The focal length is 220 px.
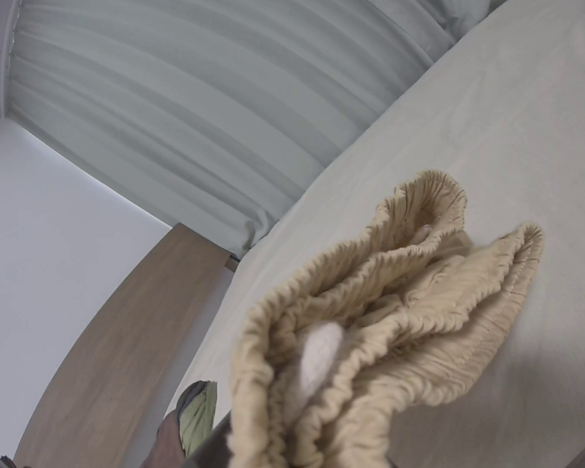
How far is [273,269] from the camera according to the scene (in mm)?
627

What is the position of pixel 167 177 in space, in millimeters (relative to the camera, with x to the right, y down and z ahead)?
(-673, -326, 1124)

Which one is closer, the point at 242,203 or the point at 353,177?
the point at 353,177

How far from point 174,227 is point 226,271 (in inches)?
16.54

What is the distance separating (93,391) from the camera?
0.53m

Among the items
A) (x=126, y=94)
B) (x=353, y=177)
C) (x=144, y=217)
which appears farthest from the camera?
(x=144, y=217)

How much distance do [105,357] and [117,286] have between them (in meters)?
0.37

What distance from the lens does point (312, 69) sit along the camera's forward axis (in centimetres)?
76.0

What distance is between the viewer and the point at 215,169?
1.08m

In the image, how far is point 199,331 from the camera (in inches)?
37.64

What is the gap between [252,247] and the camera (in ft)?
4.24

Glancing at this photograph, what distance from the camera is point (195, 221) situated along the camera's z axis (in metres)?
1.24

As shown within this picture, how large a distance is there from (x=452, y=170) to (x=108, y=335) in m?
1.19

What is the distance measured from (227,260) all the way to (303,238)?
2.829 feet

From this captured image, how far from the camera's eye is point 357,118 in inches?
33.29

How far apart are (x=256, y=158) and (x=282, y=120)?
20.7 centimetres

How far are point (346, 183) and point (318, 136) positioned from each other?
1.418ft

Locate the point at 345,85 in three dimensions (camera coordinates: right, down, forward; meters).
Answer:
(0.196, -0.558, 0.767)

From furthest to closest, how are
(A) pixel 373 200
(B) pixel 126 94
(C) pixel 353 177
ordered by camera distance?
(B) pixel 126 94 > (C) pixel 353 177 > (A) pixel 373 200

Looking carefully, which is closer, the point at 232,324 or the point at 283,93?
the point at 232,324

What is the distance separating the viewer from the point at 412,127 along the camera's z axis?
439 mm

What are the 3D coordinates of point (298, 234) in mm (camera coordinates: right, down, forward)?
(17, 2, 651)

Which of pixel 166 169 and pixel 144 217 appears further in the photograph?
pixel 144 217
